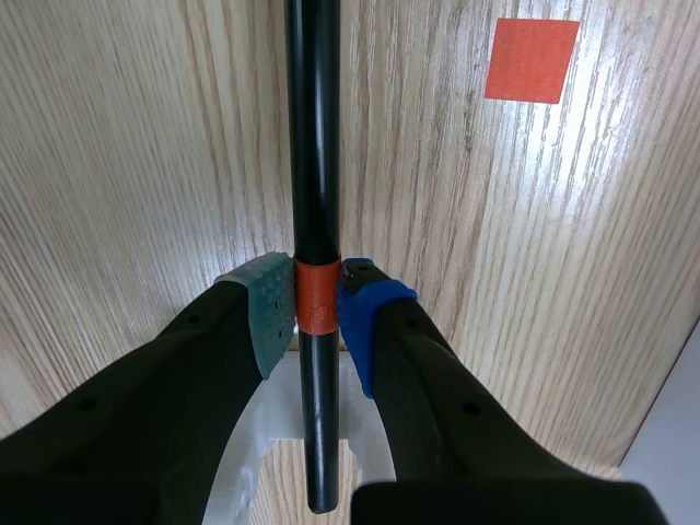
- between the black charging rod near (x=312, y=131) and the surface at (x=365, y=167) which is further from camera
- The surface at (x=365, y=167) is the more distant one.
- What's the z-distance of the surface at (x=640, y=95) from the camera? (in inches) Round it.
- Depth: 4 inches.
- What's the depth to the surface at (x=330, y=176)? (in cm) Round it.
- It's about 10 centimeters away.
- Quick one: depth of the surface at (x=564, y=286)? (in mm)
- Close to 143 millimeters.
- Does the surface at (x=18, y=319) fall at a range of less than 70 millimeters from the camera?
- no
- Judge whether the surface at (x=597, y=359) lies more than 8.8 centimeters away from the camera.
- yes
